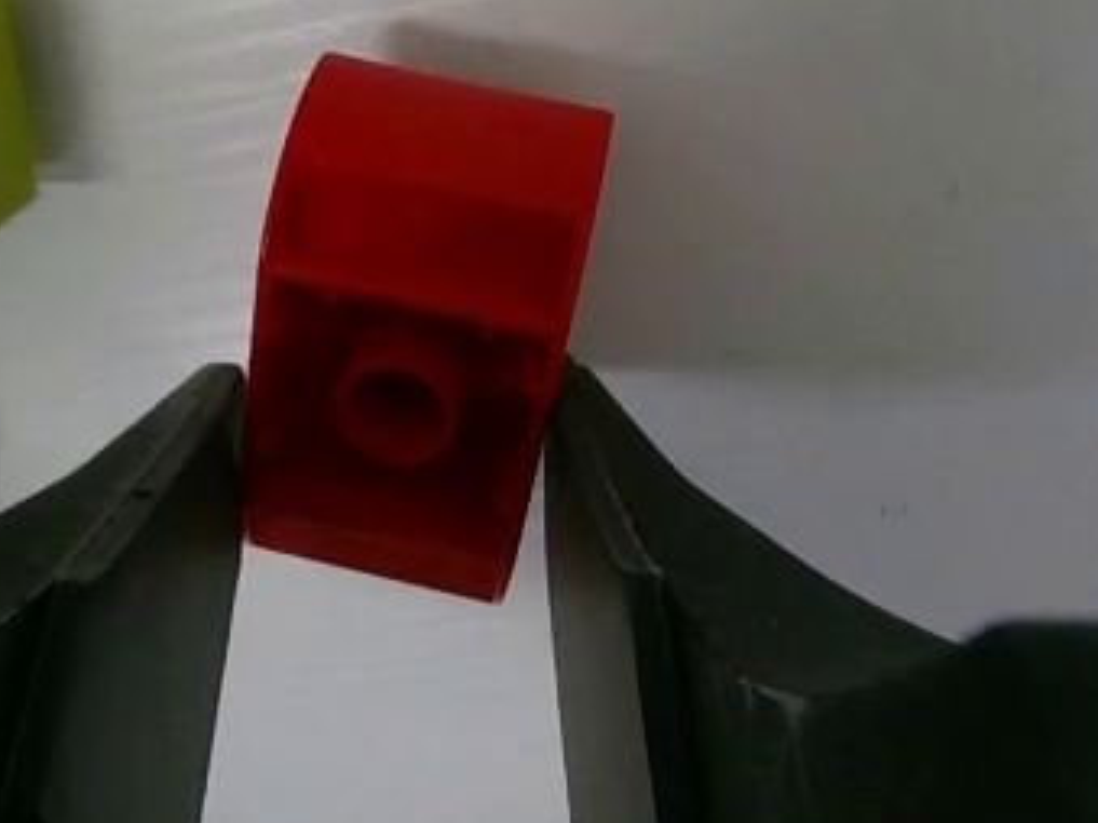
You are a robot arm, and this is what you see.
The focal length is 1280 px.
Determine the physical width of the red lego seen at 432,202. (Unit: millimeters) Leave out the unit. 31
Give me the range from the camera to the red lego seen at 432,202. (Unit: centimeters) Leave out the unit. 12.6
